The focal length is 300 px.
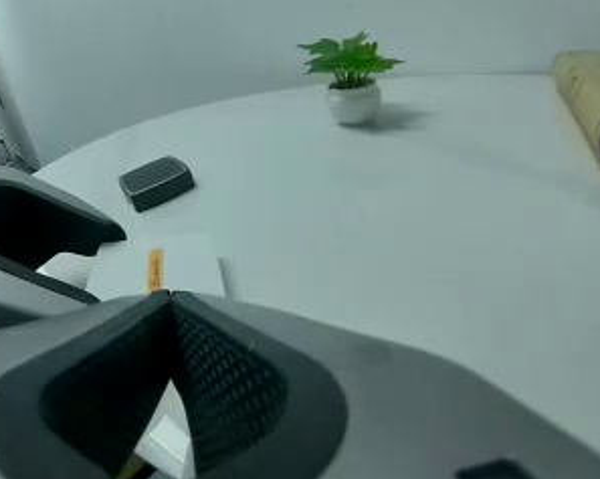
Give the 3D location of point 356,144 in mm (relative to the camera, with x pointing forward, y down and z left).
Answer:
(315, -92, -60)

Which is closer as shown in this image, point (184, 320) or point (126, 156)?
point (184, 320)

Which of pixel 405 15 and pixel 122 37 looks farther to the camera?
pixel 122 37

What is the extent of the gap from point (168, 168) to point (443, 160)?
9.85 inches

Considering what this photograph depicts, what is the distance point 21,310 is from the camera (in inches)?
3.16

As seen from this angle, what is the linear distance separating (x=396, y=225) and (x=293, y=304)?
87 mm

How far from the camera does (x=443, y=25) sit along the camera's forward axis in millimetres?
416

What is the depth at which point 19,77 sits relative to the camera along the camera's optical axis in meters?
1.48

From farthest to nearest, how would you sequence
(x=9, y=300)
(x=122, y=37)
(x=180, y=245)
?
1. (x=122, y=37)
2. (x=180, y=245)
3. (x=9, y=300)

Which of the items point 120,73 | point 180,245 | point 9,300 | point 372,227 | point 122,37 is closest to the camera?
point 9,300

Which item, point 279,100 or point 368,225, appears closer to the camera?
point 368,225

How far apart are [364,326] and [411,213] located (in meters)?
0.09

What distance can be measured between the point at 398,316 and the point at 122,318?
12.3 cm

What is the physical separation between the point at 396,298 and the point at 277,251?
0.07m

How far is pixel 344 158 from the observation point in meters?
0.29

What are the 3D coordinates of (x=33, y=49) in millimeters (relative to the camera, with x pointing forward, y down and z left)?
(1096, -1091, 1530)

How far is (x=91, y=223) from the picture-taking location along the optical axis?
0.503 feet

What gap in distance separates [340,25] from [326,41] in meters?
0.22

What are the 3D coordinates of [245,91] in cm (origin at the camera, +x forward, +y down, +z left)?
(65.6, -33.8, 11.0)

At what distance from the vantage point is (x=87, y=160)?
0.39 metres

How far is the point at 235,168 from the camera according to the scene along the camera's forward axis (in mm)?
305

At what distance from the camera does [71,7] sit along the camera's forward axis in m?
0.74

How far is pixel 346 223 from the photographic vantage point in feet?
0.71
